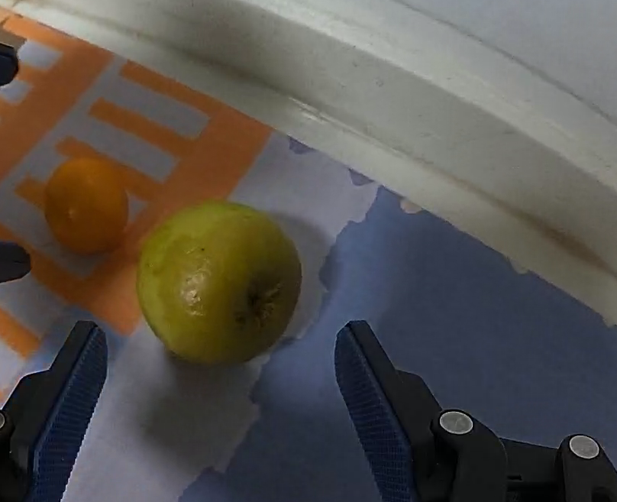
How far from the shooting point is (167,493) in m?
0.130

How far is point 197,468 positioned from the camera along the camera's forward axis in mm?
135

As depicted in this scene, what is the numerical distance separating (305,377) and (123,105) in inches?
5.38

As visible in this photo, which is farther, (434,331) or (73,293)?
(434,331)

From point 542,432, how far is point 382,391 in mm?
113

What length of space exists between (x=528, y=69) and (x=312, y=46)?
0.301 ft

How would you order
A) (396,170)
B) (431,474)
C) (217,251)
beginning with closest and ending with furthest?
(431,474) < (217,251) < (396,170)

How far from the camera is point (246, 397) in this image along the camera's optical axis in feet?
0.489

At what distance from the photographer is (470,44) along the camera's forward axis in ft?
0.552

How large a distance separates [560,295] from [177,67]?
0.673ft

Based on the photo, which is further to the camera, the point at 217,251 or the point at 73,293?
the point at 73,293

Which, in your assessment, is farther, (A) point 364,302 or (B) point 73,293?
(A) point 364,302

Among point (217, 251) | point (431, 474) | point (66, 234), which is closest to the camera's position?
point (431, 474)

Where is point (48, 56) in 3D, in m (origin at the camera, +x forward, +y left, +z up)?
(0.193, 0.127, 0.096)

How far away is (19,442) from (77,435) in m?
0.022

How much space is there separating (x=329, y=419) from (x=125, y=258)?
0.300 feet

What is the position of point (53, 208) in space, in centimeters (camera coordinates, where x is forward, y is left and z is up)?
(14.3, 8.6, 1.3)

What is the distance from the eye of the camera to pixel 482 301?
0.180 m

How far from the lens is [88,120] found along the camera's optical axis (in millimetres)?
183

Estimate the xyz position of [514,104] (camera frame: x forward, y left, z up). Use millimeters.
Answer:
(174, -87, 57)

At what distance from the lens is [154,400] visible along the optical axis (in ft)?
0.466

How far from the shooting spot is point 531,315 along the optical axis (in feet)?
0.596

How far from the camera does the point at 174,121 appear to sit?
18.9 centimetres
